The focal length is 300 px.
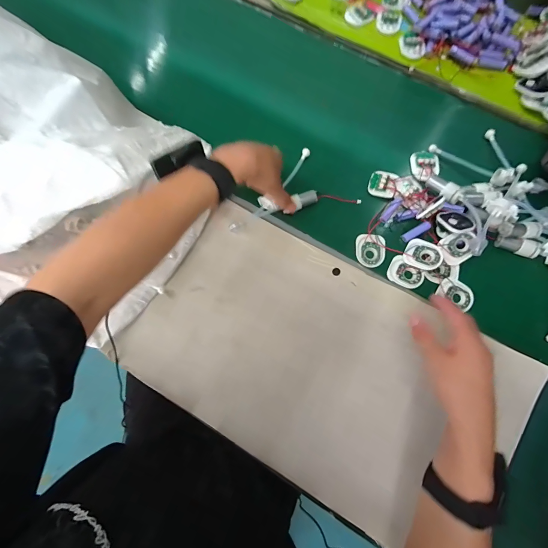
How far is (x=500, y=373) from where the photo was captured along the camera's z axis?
18.27 inches

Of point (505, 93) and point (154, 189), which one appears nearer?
point (154, 189)

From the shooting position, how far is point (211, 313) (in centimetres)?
49.5

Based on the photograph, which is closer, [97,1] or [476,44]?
[476,44]

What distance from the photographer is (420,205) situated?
1.729ft

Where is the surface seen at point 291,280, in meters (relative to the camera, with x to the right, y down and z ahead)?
(0.031, 0.011, 0.510)

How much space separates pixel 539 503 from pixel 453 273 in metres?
0.339

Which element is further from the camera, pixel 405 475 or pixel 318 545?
pixel 318 545

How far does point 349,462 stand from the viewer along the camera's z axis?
1.483 feet

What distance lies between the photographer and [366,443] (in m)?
0.452

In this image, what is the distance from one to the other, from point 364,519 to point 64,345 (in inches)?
17.77

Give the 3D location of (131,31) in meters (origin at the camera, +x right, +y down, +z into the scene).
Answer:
(-0.534, -0.906, 1.105)

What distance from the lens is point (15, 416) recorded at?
20.8cm

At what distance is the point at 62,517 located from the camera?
226 millimetres

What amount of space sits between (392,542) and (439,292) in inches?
14.19

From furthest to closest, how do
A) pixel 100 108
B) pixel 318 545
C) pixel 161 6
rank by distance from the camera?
pixel 161 6 > pixel 318 545 > pixel 100 108

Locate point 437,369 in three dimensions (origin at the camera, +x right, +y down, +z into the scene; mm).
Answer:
(184, 107, 334)

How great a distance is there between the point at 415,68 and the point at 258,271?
51.9 centimetres

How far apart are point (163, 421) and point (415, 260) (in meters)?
0.495

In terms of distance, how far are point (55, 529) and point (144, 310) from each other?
0.317 m

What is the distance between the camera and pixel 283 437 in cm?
47.5

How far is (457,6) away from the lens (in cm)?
59.6

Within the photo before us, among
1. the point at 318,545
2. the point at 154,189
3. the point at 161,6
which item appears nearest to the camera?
the point at 154,189
